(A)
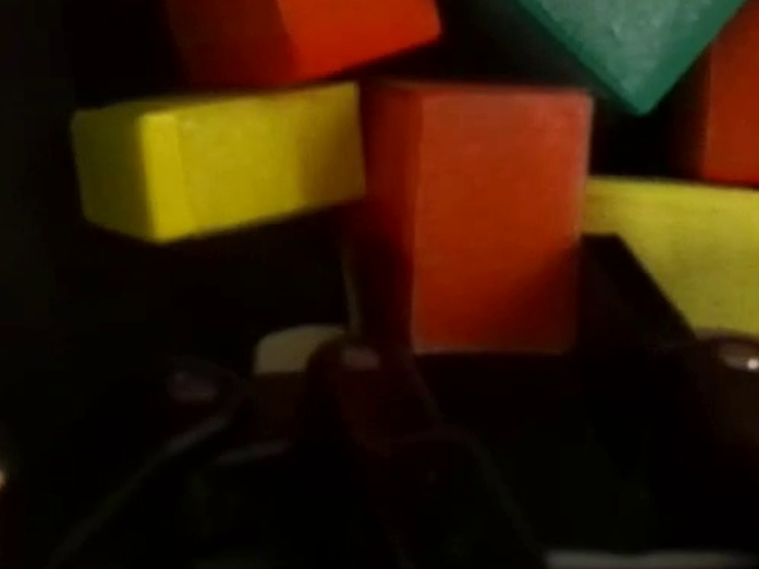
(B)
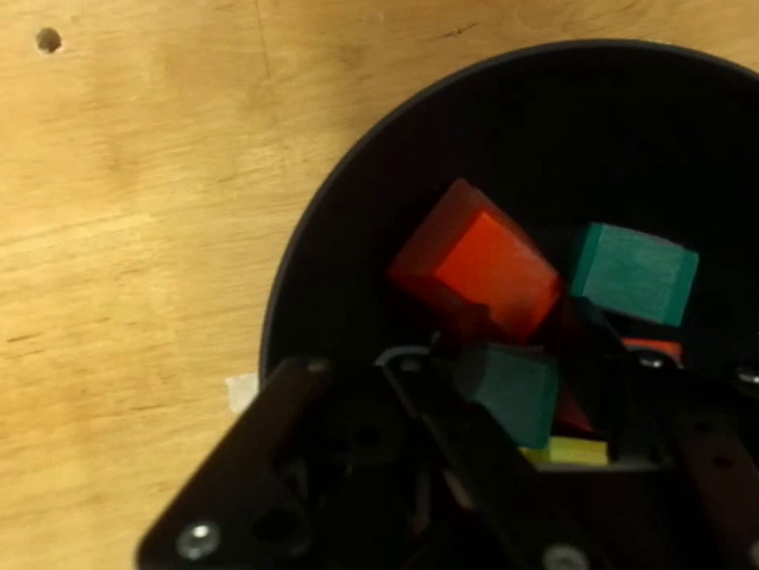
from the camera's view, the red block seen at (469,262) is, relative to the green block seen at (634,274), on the left.
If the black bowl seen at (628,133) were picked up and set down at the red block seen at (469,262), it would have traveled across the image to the left.
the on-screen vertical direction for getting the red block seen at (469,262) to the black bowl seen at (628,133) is up
